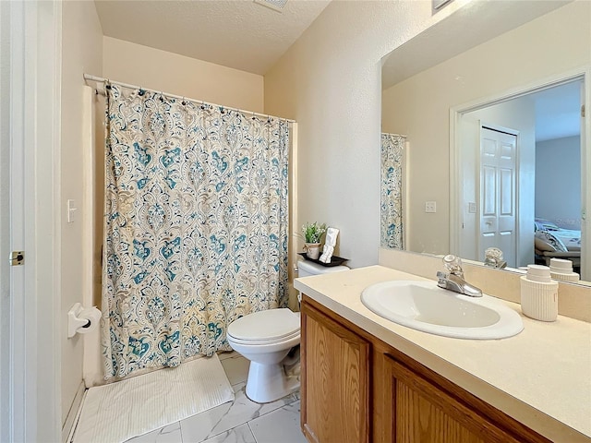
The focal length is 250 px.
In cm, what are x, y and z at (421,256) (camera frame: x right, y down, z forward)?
(59, 16, 119)

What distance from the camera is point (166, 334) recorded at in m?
1.74

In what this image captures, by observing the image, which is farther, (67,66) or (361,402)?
(67,66)

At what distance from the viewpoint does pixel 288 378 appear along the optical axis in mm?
1620

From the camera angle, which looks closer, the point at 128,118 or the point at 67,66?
the point at 67,66

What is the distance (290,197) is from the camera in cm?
226

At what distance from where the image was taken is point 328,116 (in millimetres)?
1786

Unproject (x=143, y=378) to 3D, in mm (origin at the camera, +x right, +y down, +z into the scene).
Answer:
(-994, 1030, 1655)

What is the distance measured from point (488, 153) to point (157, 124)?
1.84 meters

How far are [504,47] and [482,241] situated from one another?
0.71 metres

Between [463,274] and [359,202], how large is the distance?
0.70 metres

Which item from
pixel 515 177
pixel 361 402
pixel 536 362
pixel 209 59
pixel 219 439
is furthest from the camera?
pixel 209 59

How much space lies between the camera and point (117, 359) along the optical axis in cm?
161

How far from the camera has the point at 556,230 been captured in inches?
32.0

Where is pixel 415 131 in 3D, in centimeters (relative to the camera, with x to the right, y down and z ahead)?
(60, -45, 126)

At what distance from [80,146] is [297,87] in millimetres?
1605

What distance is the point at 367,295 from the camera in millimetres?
893

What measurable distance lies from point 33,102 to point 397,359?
4.98 feet

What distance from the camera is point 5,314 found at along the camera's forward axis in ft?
2.95

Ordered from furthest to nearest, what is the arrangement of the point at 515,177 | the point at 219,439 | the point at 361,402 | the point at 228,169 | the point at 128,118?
the point at 228,169, the point at 128,118, the point at 219,439, the point at 515,177, the point at 361,402

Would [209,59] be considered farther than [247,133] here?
Yes

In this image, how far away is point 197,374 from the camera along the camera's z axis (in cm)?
171

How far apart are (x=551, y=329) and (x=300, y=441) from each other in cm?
115
